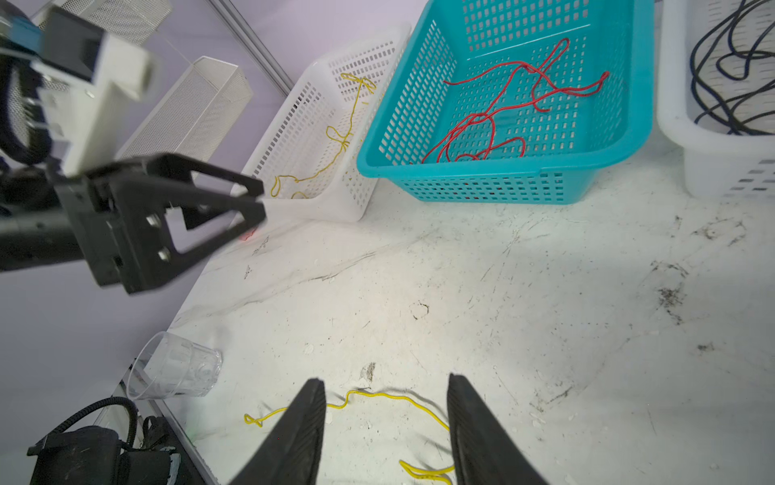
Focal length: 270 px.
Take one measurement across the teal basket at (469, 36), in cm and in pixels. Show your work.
Real span ≈ 26.7 cm
Opposite edges: (382, 102), (652, 102)
Apparent span = 652 - 382 = 270 px
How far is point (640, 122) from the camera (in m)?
0.185
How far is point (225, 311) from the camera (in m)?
0.505
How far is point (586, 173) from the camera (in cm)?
22.3
